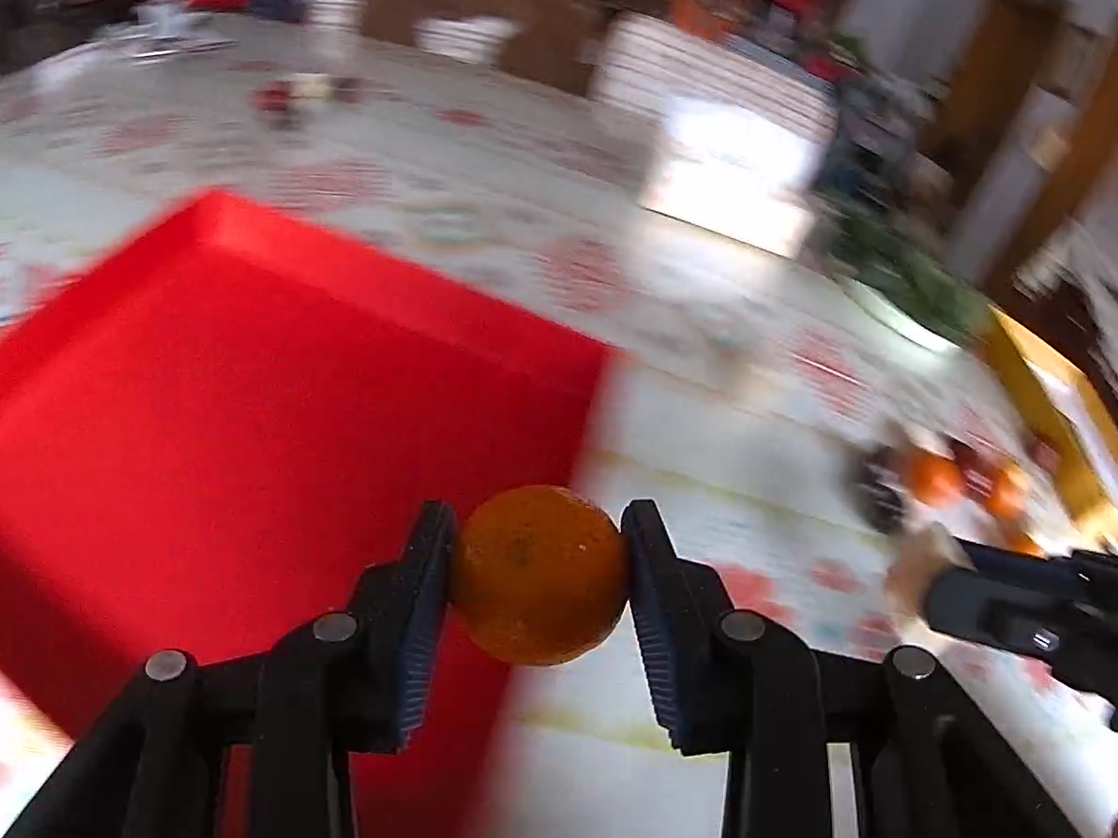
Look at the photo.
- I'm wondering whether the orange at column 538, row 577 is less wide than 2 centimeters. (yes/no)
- no
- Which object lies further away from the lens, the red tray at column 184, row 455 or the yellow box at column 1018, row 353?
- the yellow box
